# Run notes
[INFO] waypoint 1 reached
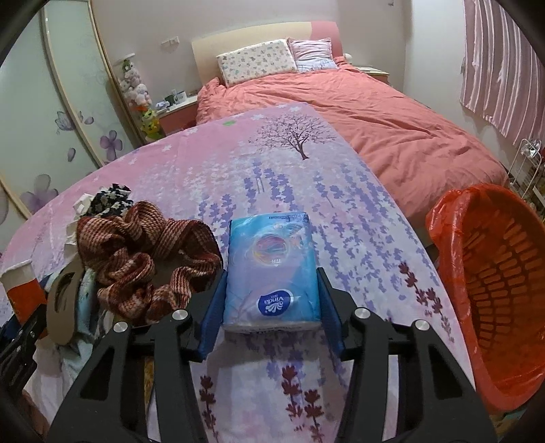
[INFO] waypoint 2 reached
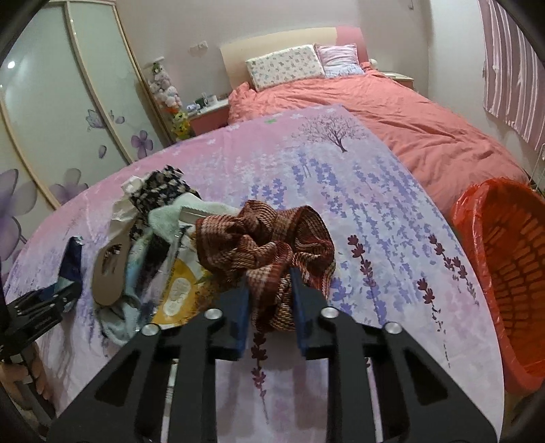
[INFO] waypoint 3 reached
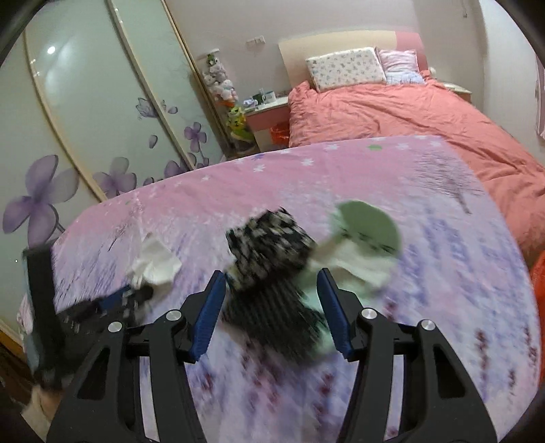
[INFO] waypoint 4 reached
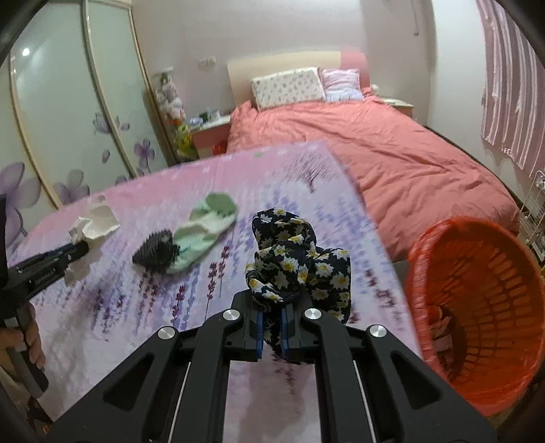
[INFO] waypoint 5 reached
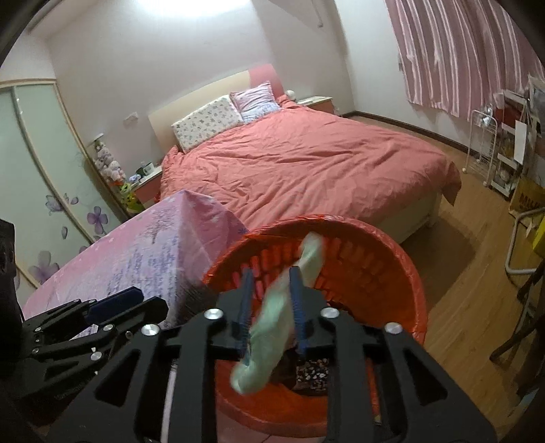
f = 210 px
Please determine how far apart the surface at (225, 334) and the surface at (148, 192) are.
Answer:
2244 mm
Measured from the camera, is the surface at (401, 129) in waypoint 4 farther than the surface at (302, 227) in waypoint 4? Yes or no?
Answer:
yes
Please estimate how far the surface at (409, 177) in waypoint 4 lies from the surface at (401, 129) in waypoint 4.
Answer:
665 mm
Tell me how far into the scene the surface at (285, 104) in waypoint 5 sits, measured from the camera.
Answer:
1961 mm
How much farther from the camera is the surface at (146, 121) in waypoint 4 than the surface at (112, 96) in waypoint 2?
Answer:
583 mm
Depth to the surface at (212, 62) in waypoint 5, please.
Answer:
1713 mm
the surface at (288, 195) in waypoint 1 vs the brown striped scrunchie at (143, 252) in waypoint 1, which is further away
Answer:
the surface at (288, 195) in waypoint 1
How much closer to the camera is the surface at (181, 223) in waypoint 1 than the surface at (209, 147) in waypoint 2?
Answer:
196 mm
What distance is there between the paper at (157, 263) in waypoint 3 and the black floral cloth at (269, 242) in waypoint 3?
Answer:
164 mm
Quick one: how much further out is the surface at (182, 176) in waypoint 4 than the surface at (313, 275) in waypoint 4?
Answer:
323 mm
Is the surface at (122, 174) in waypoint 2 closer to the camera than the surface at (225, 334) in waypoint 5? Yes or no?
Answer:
no
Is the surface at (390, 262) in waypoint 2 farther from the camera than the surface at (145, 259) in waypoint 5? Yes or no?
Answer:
no
